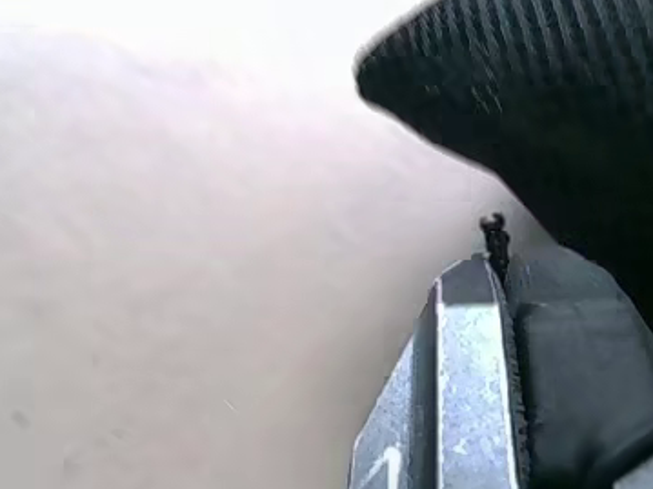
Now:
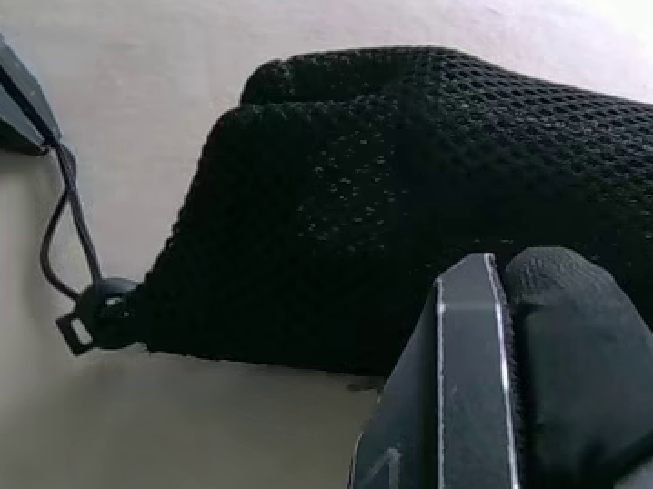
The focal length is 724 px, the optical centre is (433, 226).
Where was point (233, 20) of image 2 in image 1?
out of view
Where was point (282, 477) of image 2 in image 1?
out of view
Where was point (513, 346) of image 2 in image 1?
on the gripper
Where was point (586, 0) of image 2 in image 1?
out of view
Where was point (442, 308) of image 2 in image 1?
on the gripper
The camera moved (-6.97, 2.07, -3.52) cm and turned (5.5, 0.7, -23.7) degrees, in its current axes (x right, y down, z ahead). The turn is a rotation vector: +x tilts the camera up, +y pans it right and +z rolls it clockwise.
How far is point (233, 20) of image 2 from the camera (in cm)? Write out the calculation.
Match in image 1: out of view, so can't triangulate
Depth by eye ~ 26.6 cm
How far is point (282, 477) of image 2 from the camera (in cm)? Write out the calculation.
Match in image 1: out of view, so can't triangulate
Depth by eye ~ 14.9 cm
